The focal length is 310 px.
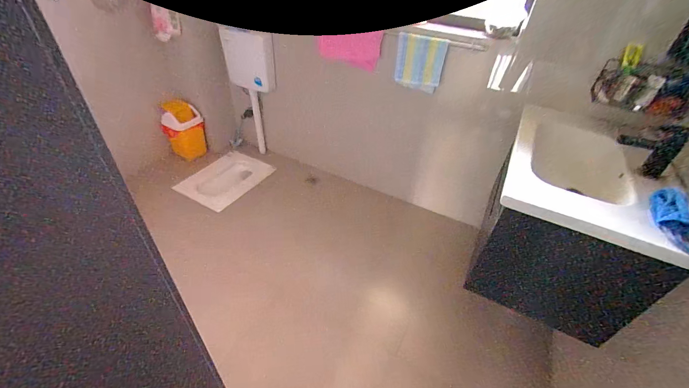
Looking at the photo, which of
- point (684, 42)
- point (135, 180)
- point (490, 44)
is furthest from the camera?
point (135, 180)

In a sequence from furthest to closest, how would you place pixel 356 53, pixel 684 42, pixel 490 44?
pixel 356 53
pixel 490 44
pixel 684 42

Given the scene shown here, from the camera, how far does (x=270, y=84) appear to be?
2013 mm

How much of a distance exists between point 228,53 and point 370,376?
6.755ft

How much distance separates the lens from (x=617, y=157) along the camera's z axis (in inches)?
42.71

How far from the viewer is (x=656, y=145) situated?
3.337 feet

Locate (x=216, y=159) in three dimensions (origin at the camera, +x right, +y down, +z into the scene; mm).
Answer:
(-979, -265, 2379)

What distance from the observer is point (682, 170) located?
36.79 inches

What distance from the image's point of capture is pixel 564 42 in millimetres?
1385

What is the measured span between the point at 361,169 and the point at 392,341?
1.103 metres

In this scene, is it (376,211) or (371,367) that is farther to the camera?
(376,211)

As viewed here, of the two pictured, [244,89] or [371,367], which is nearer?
[371,367]

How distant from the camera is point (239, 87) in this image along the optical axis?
7.203 ft

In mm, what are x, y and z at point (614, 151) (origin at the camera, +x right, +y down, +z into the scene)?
(942, -147, 1110)

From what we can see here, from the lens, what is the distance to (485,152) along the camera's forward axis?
66.93 inches

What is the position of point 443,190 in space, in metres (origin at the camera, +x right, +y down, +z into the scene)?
(0.594, -0.025, 1.887)

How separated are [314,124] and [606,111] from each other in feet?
5.029

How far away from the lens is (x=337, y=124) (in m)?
2.124

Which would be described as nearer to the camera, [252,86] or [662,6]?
[662,6]

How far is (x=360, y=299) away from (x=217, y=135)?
61.54 inches

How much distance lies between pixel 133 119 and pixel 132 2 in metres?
0.663

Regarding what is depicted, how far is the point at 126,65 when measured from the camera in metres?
1.845

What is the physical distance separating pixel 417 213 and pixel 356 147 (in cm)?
60.1
